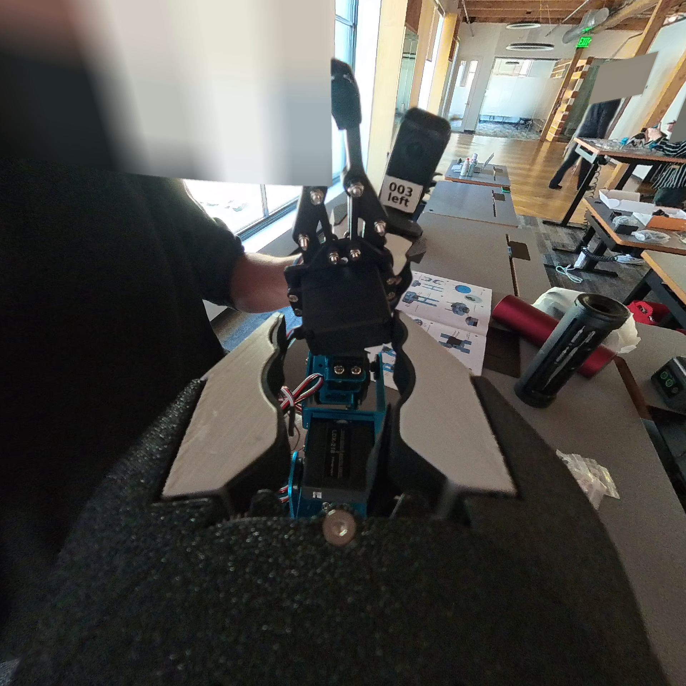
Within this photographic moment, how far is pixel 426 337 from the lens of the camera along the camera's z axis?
0.112 metres

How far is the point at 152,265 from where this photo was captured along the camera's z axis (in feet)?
1.016

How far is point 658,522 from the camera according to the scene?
1.115ft

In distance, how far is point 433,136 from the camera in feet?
0.790

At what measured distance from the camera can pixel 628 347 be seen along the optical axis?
0.513 metres

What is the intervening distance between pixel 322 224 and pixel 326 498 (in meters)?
0.139

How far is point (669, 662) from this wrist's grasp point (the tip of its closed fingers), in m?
0.428

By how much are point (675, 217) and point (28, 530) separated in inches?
147.15

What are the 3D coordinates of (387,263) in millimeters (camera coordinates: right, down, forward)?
(22, -39, 140)

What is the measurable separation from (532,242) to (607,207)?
149.8 centimetres

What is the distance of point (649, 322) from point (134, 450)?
10.227 feet

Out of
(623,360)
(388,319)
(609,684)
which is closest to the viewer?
(609,684)

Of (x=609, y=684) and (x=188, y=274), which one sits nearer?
(x=609, y=684)

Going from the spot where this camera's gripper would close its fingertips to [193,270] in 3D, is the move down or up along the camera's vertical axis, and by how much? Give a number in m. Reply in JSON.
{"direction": "up", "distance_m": 0.085}

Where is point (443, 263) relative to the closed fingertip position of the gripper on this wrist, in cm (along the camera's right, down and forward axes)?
(53.7, -40.7, 138.3)

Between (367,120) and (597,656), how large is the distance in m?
5.168

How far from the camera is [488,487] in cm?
6.2

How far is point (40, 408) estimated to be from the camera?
220 mm

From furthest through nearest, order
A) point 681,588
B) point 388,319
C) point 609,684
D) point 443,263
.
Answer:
point 443,263, point 681,588, point 388,319, point 609,684

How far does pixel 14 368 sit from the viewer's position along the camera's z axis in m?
0.204

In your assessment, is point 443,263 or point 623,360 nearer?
point 623,360

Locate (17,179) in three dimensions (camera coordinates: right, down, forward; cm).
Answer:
(-23.0, -11.6, 20.3)

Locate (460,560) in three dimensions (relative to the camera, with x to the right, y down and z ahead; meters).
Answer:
(0.019, 0.036, 0.047)

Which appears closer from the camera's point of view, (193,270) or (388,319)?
(388,319)

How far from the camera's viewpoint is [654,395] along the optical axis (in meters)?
0.485

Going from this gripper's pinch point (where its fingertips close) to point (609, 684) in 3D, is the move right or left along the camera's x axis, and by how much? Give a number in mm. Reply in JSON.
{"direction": "right", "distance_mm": 34}

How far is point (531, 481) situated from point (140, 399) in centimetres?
34.8
